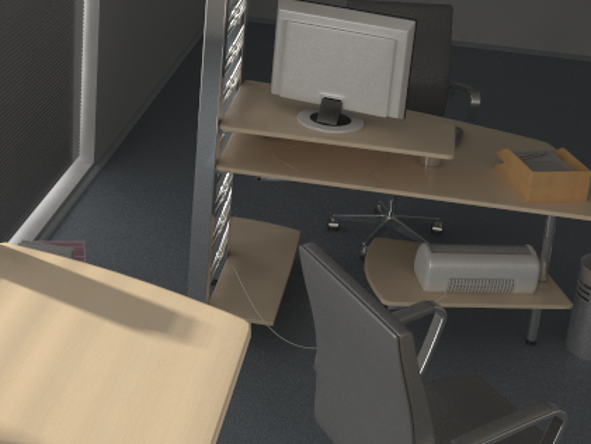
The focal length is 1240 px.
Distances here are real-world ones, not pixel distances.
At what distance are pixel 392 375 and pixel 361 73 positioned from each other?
68.1 inches

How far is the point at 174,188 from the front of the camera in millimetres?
6102

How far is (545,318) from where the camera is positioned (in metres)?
5.25

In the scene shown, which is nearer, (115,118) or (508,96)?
(115,118)

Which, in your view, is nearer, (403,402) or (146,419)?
(146,419)

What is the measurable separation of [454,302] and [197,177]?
1059mm

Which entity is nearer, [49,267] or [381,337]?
[49,267]

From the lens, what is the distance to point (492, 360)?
16.1 feet

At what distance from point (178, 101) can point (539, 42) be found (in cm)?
290

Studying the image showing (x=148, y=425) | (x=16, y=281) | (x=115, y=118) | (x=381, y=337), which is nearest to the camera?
(x=148, y=425)

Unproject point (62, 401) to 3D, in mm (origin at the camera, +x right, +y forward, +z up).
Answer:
(-321, 1734, -245)

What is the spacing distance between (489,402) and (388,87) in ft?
4.32

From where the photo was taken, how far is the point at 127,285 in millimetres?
2051

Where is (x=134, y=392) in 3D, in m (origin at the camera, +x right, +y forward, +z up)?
(-0.23, 1.77, -0.24)

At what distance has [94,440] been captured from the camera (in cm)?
166

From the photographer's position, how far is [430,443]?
3.06 meters

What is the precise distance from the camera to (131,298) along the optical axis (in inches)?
79.3

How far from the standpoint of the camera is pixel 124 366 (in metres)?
1.83

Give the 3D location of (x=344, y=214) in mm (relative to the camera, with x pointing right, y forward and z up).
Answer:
(234, 6011, 40)

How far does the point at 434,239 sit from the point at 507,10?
3.38 m

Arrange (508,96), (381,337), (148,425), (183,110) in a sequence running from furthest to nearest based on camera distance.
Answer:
1. (508,96)
2. (183,110)
3. (381,337)
4. (148,425)

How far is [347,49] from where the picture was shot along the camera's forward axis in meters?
4.44

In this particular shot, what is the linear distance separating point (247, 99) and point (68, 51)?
1.34 meters
